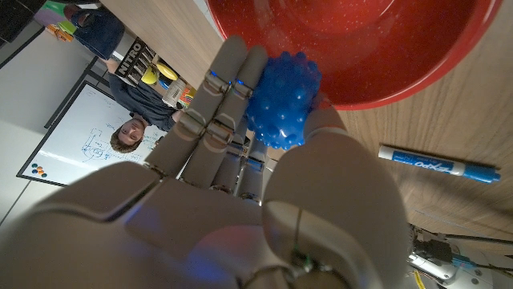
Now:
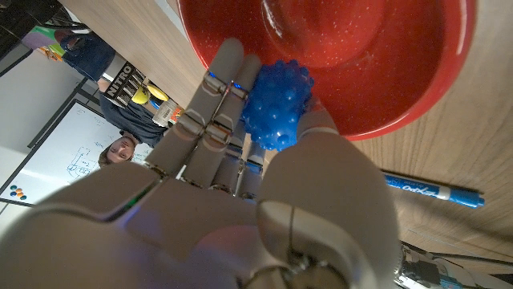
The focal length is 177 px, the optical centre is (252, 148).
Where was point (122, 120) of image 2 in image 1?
[131, 101]
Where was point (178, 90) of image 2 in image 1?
[188, 67]
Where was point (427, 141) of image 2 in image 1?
[446, 113]
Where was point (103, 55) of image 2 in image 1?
[113, 32]
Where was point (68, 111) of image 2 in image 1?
[79, 92]
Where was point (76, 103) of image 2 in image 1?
[87, 84]
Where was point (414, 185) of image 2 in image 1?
[427, 161]
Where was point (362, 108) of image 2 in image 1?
[382, 74]
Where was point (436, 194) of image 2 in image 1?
[449, 170]
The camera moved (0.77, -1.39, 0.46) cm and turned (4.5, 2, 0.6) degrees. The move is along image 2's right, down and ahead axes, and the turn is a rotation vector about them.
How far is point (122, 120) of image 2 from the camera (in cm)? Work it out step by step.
In image 1: (131, 101)
Lens distortion: small
With the camera's turn undone = (131, 101) rotated by (-4.5, -2, -0.6) degrees = (124, 116)
Parallax in y = 116 - 120 = -4 px, too small to triangulate
Depth by eye: about 131.7 cm
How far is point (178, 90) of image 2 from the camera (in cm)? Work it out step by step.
In image 1: (188, 67)
Lens distortion: small, but non-square pixels can throw off triangulation
Depth by eye: about 39.2 cm
